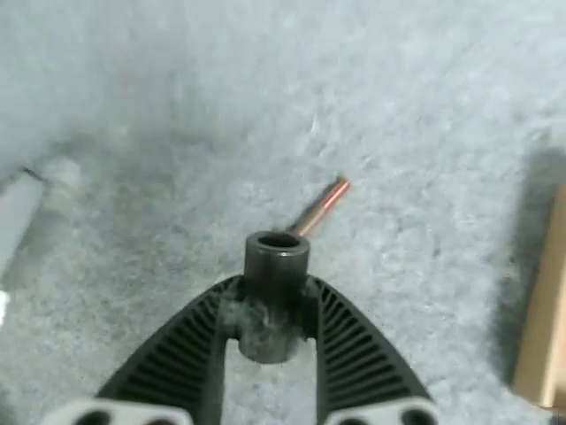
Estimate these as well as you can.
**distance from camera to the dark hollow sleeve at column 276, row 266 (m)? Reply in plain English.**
The distance between the lens and the dark hollow sleeve at column 276, row 266 is 0.110 m.

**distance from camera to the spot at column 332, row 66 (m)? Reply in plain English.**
The distance between the lens and the spot at column 332, row 66 is 0.332 m.

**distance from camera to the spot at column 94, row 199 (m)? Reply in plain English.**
The distance between the lens and the spot at column 94, row 199 is 0.319 m.

